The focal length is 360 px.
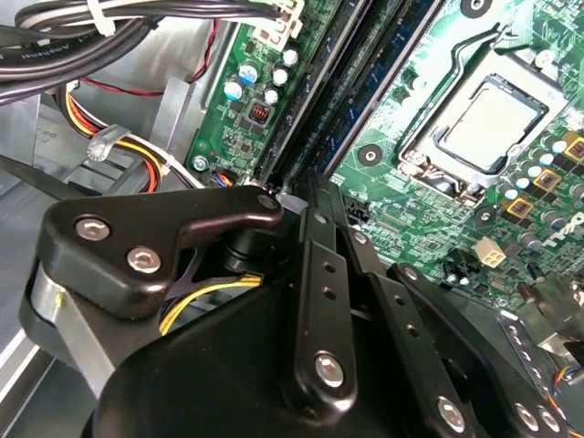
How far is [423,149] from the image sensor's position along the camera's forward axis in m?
0.172

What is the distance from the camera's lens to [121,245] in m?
0.074

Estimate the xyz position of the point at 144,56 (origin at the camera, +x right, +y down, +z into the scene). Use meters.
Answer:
(-0.069, -0.076, 0.170)

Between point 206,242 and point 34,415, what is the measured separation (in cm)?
13.7

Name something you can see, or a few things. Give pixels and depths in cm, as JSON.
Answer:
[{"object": "processor socket", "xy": [484, 115], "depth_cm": 16.1}, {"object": "green motherboard", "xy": [411, 182], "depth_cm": 18.8}]

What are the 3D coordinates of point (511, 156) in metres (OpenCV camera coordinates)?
(0.106, -0.028, 0.171)

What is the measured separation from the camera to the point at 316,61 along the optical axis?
145 millimetres

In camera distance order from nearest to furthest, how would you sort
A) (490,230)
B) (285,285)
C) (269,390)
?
(269,390)
(285,285)
(490,230)

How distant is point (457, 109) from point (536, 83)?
0.109ft

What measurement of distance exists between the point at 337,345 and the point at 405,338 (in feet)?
0.065

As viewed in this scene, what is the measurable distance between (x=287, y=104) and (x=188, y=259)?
0.088 metres

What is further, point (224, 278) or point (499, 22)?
point (499, 22)

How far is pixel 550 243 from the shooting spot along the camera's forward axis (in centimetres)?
20.5

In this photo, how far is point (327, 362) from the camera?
0.066m

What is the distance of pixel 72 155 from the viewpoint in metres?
0.160

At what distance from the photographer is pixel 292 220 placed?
125 mm

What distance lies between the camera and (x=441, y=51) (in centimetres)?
15.2

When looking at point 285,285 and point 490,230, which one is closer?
point 285,285
